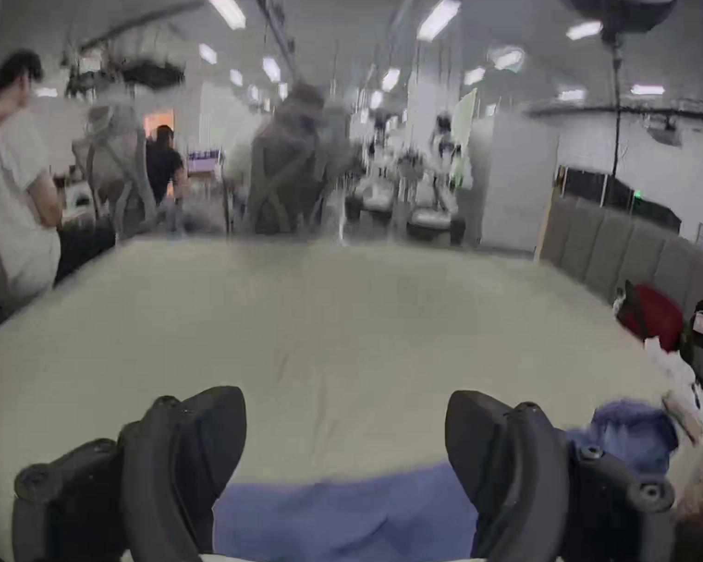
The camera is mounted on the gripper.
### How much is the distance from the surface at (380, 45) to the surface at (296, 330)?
Approximately 8311 millimeters

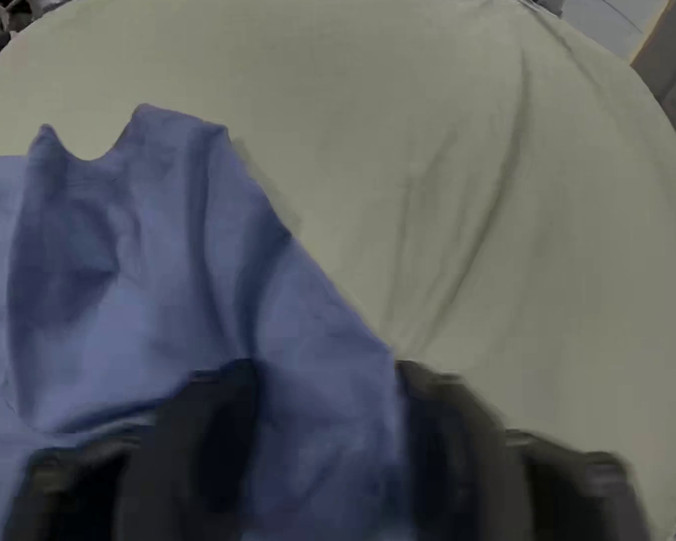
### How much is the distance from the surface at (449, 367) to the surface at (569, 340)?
Approximately 75 millimeters

